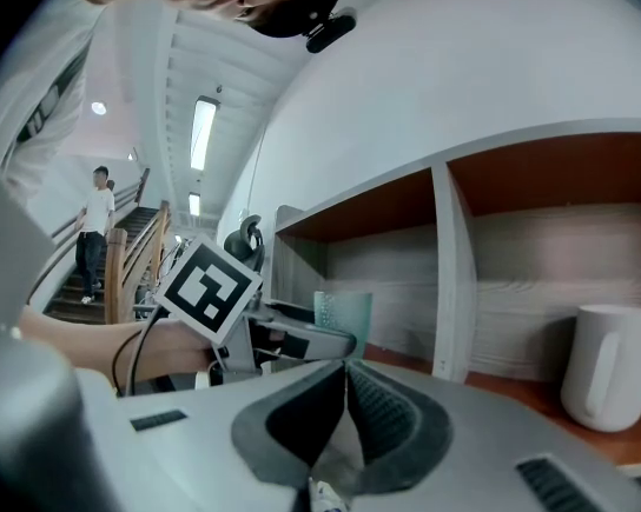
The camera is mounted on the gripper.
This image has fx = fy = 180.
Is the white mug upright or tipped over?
The white mug is upright.

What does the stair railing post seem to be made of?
Wood

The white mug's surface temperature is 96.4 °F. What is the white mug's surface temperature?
96.4 °F

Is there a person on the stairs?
Yes, there is.

How much distance separates the camera from the point at x=377, y=223? I need it in cm.
25.1 centimetres.

Compared with the divider at x=450, y=272, is the point at x=179, y=316 farther from the camera? (yes/no)
Yes.

